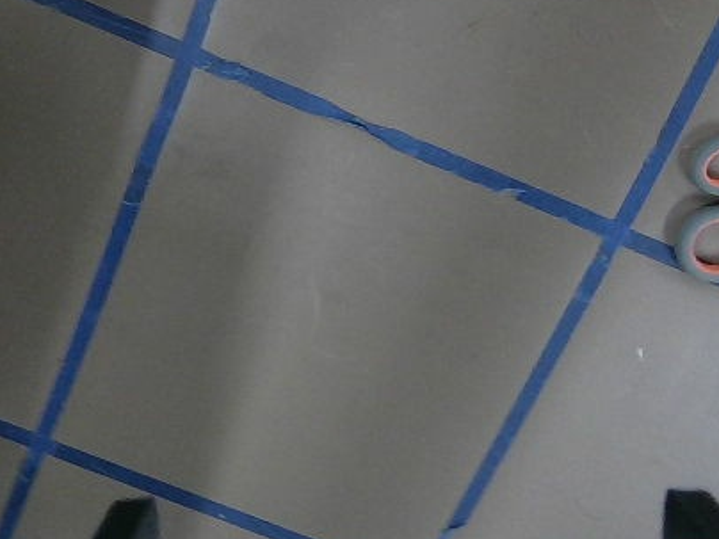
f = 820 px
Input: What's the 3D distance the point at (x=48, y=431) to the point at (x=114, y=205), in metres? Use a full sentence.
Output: Measured in 3D, the distance from the point at (x=48, y=431) to the point at (x=114, y=205) is 0.142m.
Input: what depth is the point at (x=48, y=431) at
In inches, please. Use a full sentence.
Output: The z-distance from the camera to the point at (x=48, y=431) is 18.7in.
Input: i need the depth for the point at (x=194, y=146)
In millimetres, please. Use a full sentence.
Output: The distance between the lens and the point at (x=194, y=146) is 418mm.
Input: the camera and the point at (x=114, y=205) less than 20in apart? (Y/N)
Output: Y.
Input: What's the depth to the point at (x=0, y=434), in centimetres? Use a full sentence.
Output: The point at (x=0, y=434) appears at a camera distance of 47.5cm.
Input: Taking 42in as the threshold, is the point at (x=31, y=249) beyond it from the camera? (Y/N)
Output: N.
